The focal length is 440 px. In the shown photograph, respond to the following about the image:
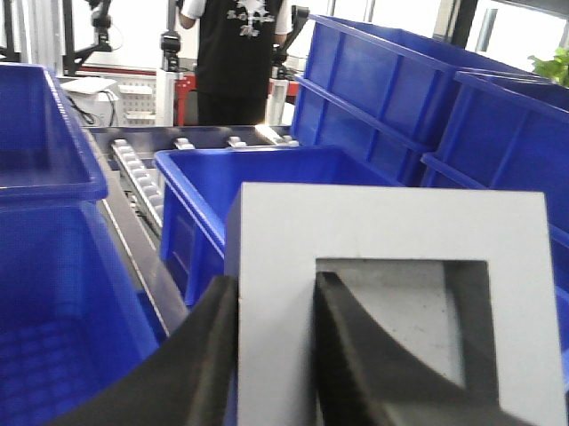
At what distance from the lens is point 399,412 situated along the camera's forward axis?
2.36 inches

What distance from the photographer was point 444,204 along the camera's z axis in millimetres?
125

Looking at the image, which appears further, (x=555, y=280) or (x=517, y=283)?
(x=555, y=280)

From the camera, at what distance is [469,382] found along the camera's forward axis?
4.89 inches

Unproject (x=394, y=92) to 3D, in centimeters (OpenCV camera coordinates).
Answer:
(25.3, -21.2, 92.3)

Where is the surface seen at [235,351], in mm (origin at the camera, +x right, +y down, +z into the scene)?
(-10, 39, 108)

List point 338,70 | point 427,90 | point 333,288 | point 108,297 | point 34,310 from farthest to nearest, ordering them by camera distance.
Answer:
point 338,70 > point 427,90 > point 34,310 > point 108,297 > point 333,288

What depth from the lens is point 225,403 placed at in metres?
0.097

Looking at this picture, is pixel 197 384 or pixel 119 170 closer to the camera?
pixel 197 384

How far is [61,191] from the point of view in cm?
46.7

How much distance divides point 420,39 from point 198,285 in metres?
0.891

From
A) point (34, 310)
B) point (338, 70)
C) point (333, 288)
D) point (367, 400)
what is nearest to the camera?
point (367, 400)

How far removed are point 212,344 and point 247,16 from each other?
5.826 ft

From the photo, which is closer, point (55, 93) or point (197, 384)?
point (197, 384)

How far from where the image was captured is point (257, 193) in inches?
4.62

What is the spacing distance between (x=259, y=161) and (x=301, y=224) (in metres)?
0.591

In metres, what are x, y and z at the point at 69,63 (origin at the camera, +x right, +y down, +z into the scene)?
(-0.977, -0.624, 2.110)

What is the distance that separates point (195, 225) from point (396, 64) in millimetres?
586

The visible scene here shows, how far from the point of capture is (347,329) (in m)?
0.087

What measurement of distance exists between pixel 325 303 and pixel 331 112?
3.425 ft

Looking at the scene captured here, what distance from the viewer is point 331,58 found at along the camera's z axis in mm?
1079

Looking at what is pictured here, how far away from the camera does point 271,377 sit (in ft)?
0.356

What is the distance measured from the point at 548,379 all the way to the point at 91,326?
44.9cm
